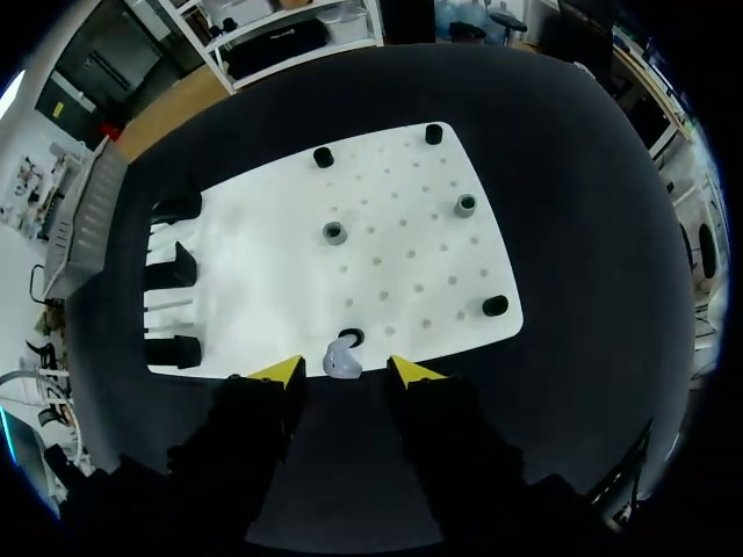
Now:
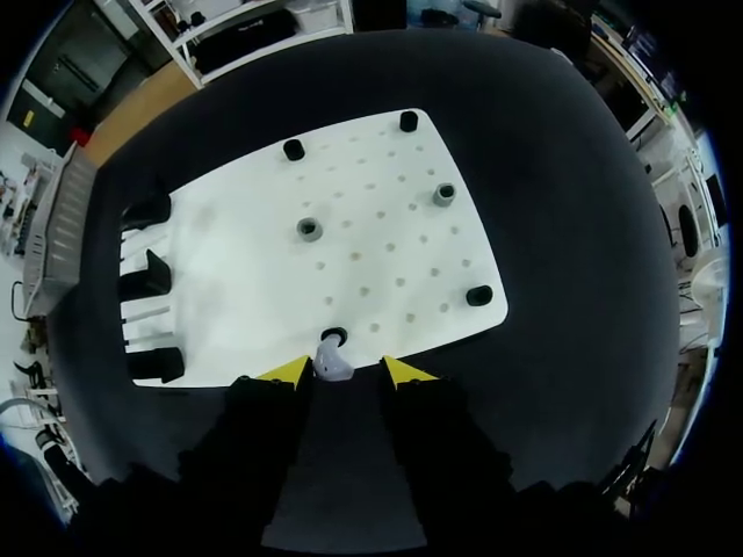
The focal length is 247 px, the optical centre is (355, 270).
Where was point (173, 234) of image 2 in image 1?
[202, 231]
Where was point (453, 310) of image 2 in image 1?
[469, 318]
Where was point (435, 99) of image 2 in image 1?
[461, 113]
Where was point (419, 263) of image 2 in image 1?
[438, 271]
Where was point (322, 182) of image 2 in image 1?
[348, 189]
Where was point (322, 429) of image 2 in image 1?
[330, 429]
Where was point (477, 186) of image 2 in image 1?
[499, 198]
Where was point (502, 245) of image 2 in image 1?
[520, 257]
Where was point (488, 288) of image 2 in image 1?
[504, 298]
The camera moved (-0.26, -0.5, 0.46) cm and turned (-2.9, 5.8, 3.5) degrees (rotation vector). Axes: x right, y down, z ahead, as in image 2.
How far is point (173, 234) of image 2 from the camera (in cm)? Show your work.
Same point in image 1: (202, 231)
Lens distortion: too large to triangulate
Depth ≈ 15.1 cm
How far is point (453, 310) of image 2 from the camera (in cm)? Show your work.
Same point in image 1: (469, 318)
Lens distortion: too large to triangulate
Depth ≈ 12.5 cm
